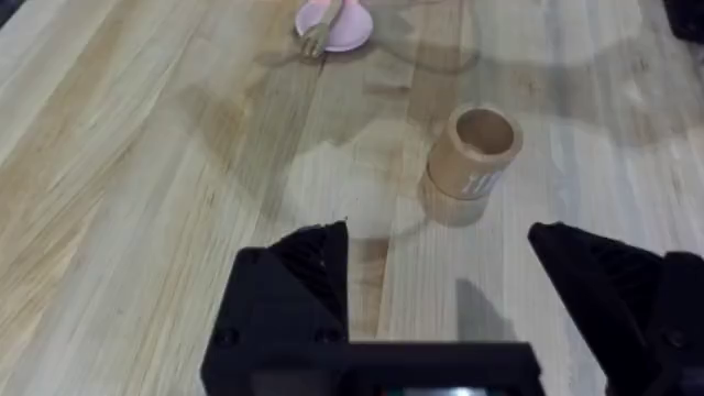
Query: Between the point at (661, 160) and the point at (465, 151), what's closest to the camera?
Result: the point at (465, 151)
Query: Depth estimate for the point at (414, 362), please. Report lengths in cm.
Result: 9.2cm
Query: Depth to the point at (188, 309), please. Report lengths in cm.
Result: 28.4cm
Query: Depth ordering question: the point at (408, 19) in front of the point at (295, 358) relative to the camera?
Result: no
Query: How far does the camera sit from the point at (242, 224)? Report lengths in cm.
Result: 31.6cm
